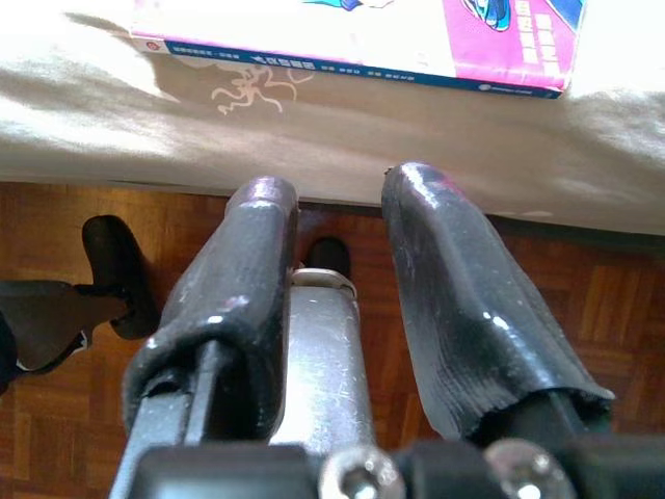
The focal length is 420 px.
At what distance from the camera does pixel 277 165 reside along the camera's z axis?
26.0 cm

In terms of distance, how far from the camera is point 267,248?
0.064 m

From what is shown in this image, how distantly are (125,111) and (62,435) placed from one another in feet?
2.585

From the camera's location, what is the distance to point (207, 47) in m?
0.221

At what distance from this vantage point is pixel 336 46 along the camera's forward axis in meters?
0.213

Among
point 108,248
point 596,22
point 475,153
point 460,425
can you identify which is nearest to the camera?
point 460,425

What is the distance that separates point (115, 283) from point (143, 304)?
0.186ft

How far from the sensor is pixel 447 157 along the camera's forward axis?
255mm

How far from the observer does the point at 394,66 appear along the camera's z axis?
213mm

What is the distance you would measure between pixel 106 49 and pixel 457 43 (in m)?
0.190

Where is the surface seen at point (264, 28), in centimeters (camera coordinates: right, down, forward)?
(-3.3, -11.3, 21.4)

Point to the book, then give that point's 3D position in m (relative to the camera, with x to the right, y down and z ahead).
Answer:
[353, 35], at (0.014, -0.108, 0.211)

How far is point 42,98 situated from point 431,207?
26.6 cm

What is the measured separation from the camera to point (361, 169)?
0.259 meters

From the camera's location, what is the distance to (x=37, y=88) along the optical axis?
241 millimetres

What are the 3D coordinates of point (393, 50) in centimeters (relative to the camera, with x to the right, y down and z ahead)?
(3.4, -10.0, 21.1)

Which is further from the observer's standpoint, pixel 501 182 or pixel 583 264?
pixel 583 264

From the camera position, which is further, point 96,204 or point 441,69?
point 96,204
